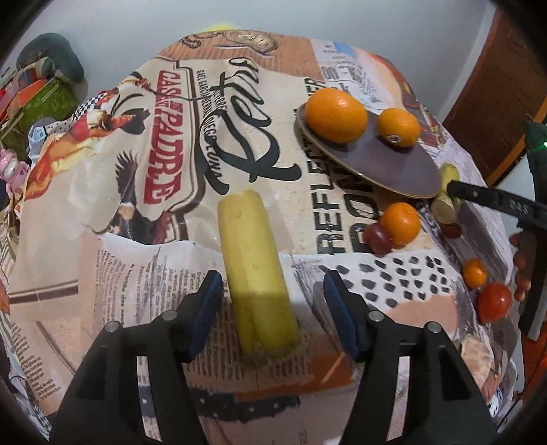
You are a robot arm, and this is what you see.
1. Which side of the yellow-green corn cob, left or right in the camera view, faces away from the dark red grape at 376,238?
Left.
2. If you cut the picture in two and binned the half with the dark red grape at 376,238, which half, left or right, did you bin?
Right.
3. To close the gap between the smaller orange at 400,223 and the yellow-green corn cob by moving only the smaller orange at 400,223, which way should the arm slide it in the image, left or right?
Left.
